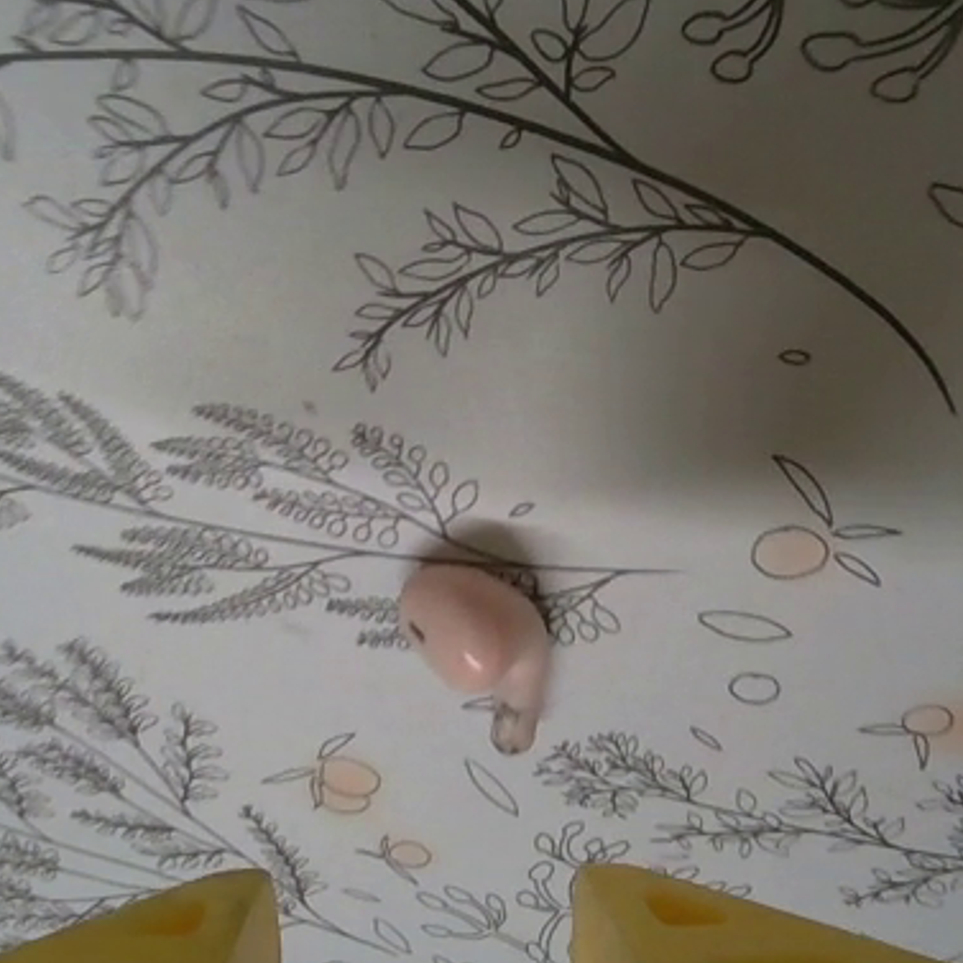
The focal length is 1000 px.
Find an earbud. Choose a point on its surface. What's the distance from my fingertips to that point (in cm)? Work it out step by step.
Where the fingertips would meet: pixel (426, 910), depth: about 9.3 cm
Earbud: pixel (476, 632), depth: about 11.7 cm
Forward = object depth - fingertip depth = 11.7 - 9.3 = 2.4 cm
Right of the fingertips: about 0.6 cm
Down from the fingertips: about -2.4 cm
Distance = sqrt(forward^2 + right^2 + down^2) = sqrt(2.4^2 + 0.6^2 + (-2.4)^2) = 3.4 cm
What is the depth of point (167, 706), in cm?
14.7
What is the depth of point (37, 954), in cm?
7.3
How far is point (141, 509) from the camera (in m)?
0.125
